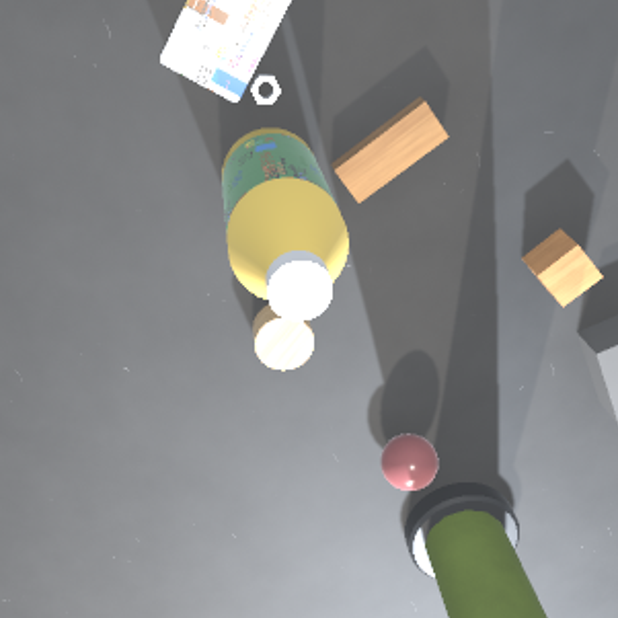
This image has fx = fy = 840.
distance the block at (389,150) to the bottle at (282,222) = 15.6 centimetres.
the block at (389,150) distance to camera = 53.8 centimetres.
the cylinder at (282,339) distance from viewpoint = 57.3 centimetres.
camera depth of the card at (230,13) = 50.6 centimetres.
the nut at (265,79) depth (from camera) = 51.7 centimetres.
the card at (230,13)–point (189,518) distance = 37.9 centimetres.
